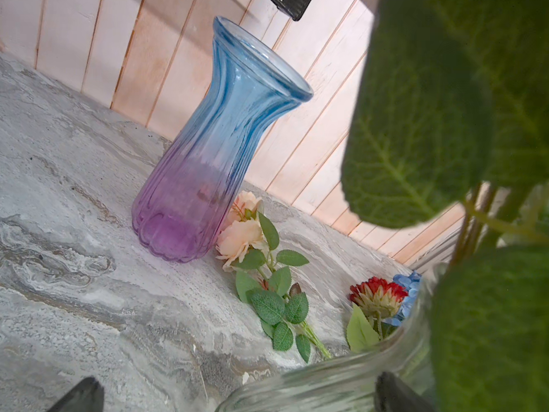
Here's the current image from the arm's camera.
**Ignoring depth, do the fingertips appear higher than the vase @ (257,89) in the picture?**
no

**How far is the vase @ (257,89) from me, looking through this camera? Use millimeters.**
212 mm

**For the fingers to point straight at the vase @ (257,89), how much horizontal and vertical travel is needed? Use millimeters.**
right 18 mm, up 83 mm

